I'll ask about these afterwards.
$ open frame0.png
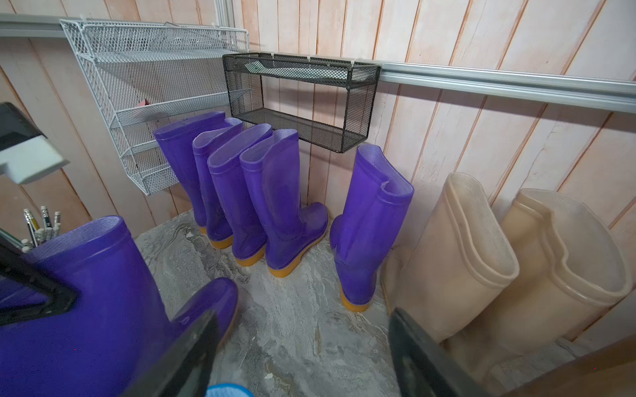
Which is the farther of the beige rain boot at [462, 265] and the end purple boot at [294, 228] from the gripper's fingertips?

The end purple boot

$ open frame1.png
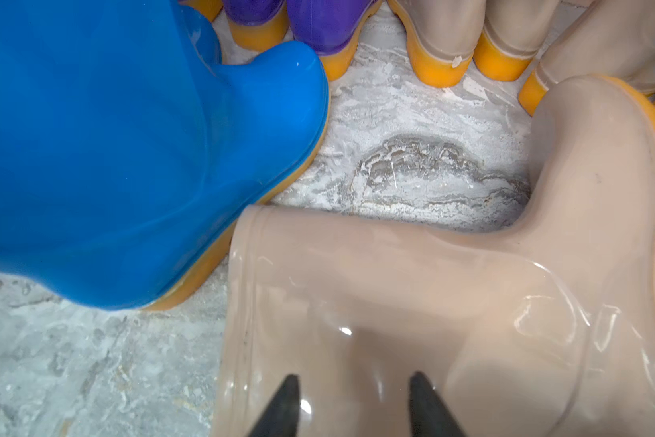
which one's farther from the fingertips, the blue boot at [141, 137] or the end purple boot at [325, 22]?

The end purple boot

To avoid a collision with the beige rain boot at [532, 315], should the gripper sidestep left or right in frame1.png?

Left

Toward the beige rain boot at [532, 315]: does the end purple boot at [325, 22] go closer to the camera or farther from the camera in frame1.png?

Closer

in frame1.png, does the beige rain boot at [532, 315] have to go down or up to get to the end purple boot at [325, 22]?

Up

